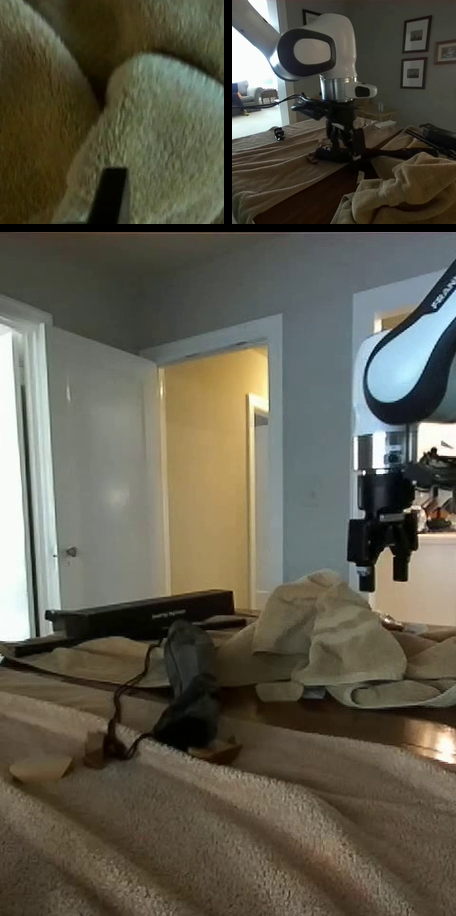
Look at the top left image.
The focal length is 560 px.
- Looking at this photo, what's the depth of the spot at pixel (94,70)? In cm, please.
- Somewhere near 32.8 centimetres.
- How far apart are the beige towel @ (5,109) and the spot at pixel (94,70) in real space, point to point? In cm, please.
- ~5.5 centimetres
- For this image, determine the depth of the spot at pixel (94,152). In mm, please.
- Maybe 284 millimetres.
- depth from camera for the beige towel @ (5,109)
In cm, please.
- Around 32.7 centimetres.
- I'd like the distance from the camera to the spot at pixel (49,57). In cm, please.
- It's roughly 31.3 centimetres from the lens.
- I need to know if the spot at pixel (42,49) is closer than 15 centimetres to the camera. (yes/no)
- No
